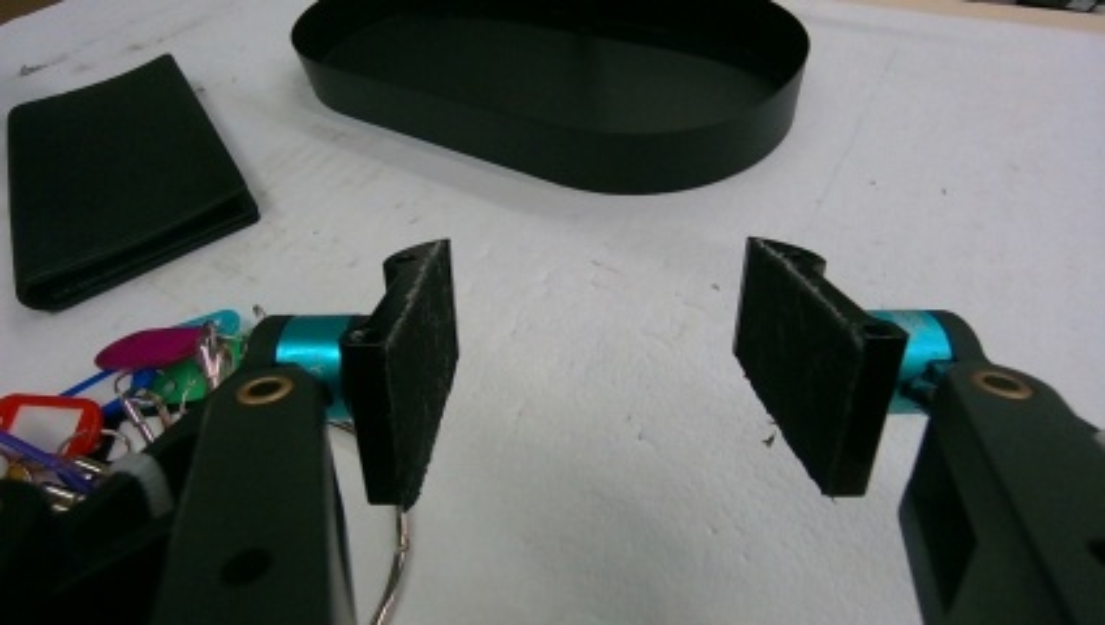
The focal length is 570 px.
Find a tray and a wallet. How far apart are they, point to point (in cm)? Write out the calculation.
Tray: pixel (611, 97), depth ≈ 29.4 cm
Wallet: pixel (123, 175), depth ≈ 26.9 cm
Gap in the image plane ≈ 24.1 cm
Depth gap = 29.4 - 26.9 = 2.5 cm
Distance = √(gap in the image plane² + depth gap²) = √(24.1² + 2.5²) = 24.2 cm
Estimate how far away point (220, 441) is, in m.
0.063
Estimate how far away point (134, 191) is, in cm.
25.9
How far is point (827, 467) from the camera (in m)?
0.085
